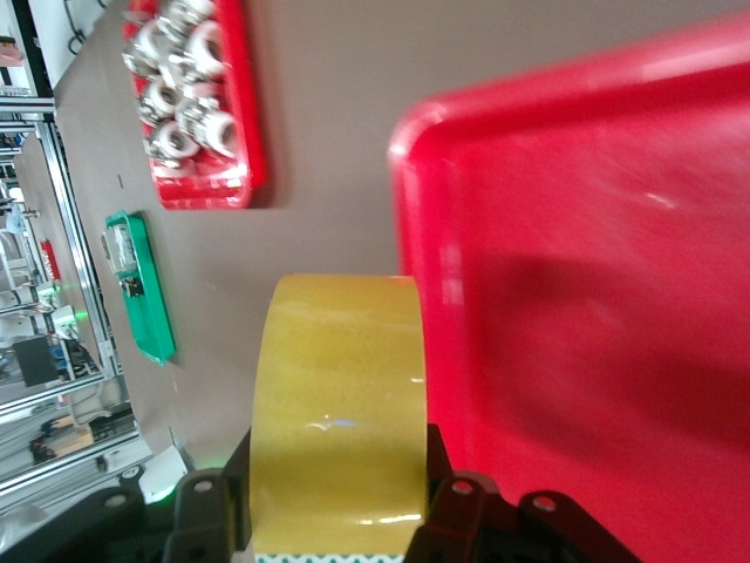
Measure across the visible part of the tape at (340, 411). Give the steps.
Physical span ≈ 4.6 cm
Edges: (252, 418), (425, 418)
Apparent span = 425 − 252 = 173 px
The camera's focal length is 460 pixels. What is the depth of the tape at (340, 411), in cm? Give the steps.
Distance = focal length × physical span ÷ apparent span = 460 × 4.6 ÷ 173 = 12.2 cm
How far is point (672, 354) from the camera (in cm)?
20.5
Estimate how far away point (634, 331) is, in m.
0.216
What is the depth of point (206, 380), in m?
0.813
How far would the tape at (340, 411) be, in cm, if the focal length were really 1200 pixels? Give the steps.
Distance = focal length × physical span ÷ apparent span = 1200 × 4.6 ÷ 173 = 31.9 cm
